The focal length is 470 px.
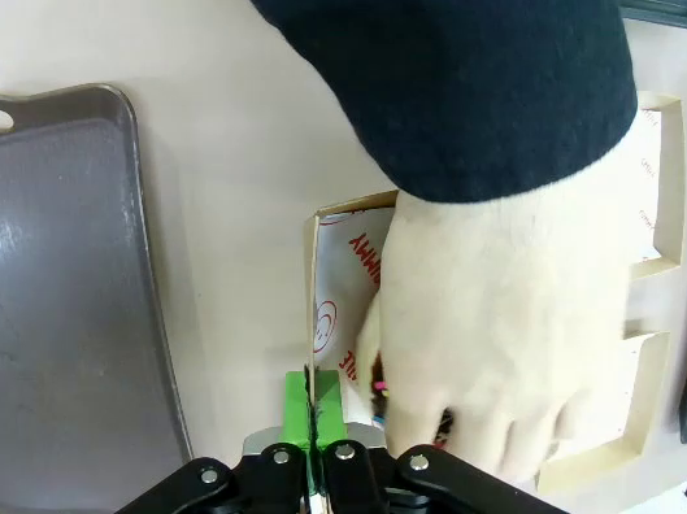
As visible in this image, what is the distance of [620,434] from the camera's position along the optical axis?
0.406 metres

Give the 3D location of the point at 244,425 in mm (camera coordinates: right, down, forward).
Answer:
(-76, 131, 343)

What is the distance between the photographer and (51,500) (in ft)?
1.107

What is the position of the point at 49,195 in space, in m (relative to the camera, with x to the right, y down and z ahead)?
(-0.206, -0.043, 0.284)

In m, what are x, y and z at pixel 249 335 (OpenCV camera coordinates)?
(-0.066, 0.056, 0.327)

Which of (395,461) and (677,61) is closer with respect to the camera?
(395,461)

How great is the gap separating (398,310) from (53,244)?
0.877 feet

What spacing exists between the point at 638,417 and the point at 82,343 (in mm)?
514

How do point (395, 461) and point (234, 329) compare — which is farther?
point (234, 329)

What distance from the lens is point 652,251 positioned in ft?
1.181

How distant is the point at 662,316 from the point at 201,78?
44.7 centimetres

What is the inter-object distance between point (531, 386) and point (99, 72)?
1.021 feet

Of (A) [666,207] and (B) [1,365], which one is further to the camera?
(A) [666,207]

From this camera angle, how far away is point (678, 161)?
1.114ft

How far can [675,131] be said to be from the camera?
1.096 ft

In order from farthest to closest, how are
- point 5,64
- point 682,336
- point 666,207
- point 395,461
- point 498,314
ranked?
point 682,336 > point 666,207 > point 5,64 > point 498,314 > point 395,461

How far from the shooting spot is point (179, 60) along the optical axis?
0.278 meters

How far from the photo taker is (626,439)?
404 mm

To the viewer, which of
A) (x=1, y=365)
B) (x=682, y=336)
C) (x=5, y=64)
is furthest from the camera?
(x=682, y=336)

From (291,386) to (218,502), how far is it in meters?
0.050

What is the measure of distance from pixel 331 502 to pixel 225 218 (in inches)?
9.69

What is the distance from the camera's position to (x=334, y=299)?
0.151 metres

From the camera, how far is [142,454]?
0.336 meters
